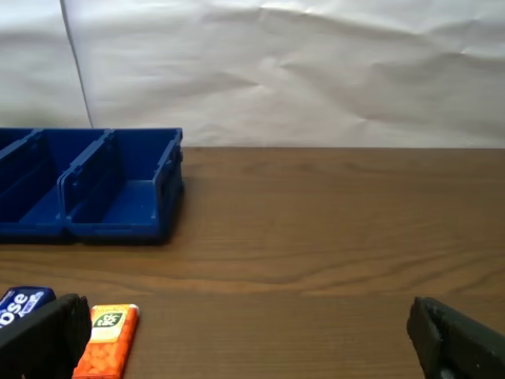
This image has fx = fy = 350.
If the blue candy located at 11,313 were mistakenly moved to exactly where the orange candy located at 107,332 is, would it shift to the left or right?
right

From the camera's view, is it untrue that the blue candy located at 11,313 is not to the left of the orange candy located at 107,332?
yes

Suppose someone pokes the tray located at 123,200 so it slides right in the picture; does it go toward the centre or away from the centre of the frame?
toward the centre

